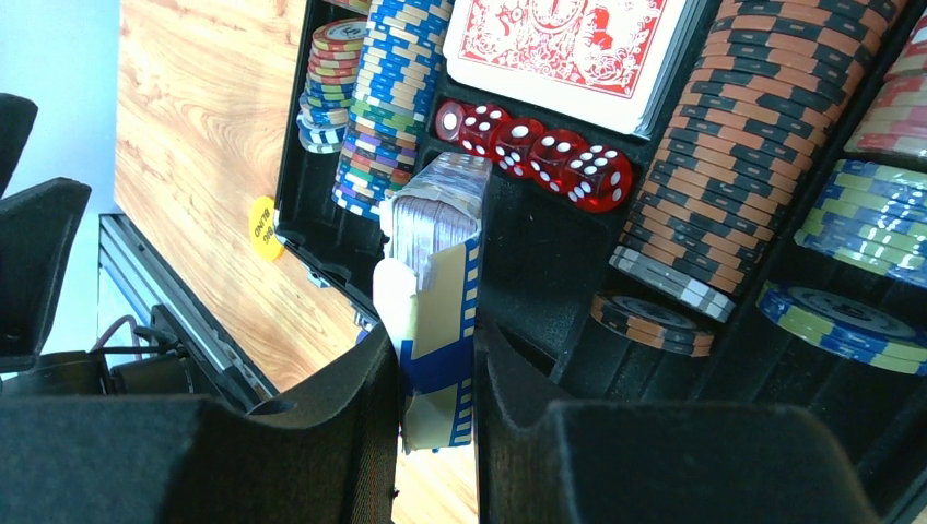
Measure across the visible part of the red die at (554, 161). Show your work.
Physical span ≈ 2.2 cm
Edges: (547, 188), (563, 129)
Span in the image = √((563 - 547)² + (188 - 129)²) = 61 px
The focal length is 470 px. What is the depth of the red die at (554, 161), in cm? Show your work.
Distance = focal length · physical span / span in the image = 470 · 2.2 / 61 = 17.0 cm
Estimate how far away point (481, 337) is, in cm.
11.6
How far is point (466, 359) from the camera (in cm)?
12.0
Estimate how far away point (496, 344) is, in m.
0.11
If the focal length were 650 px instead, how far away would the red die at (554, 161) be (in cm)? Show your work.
Distance = focal length · physical span / span in the image = 650 · 2.2 / 61 = 23.4 cm
